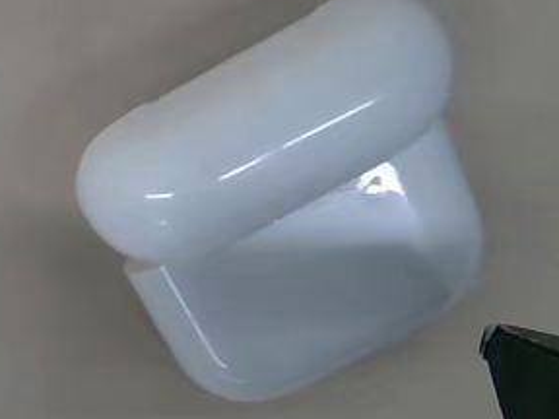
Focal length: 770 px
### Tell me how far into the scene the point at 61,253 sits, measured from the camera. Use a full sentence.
The point at 61,253 lies at roughly 11.1 centimetres from the camera.

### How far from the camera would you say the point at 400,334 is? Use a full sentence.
Looking through the camera, the point at 400,334 is about 11.1 centimetres away.

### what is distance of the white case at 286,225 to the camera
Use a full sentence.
The white case at 286,225 lies at roughly 10.2 centimetres from the camera.

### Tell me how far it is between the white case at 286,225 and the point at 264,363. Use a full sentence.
As the crow flies, the white case at 286,225 to the point at 264,363 is 2.0 centimetres.

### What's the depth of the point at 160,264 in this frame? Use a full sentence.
From the lens, the point at 160,264 is about 9.8 centimetres away.

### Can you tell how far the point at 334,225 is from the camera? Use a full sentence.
From the lens, the point at 334,225 is about 10.4 centimetres away.

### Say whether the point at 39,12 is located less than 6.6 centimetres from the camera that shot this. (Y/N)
N.

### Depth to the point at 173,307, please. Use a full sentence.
The image puts the point at 173,307 at a depth of 10.2 centimetres.

